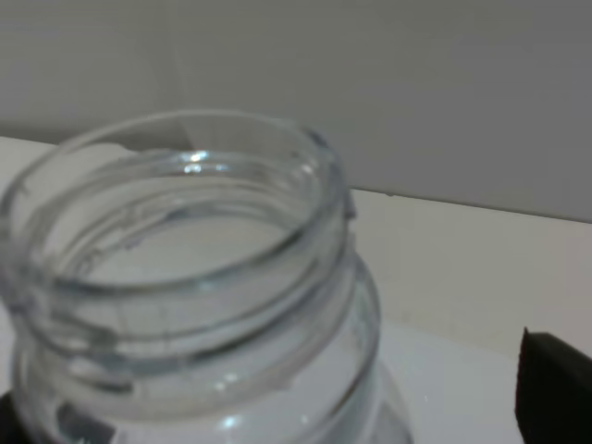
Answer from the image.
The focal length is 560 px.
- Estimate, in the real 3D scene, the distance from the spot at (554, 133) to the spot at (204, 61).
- They're about 21.5 cm apart.
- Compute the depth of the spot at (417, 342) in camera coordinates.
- Around 26.7 cm.
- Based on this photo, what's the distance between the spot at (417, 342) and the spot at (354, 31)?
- Roughly 17.0 cm.
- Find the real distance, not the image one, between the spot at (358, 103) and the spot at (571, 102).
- My estimate is 11.5 cm.
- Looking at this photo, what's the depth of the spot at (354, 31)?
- It's 31.2 cm away.
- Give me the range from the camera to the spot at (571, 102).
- Approximately 29.8 cm.
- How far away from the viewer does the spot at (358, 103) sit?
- Estimated at 34.2 cm.
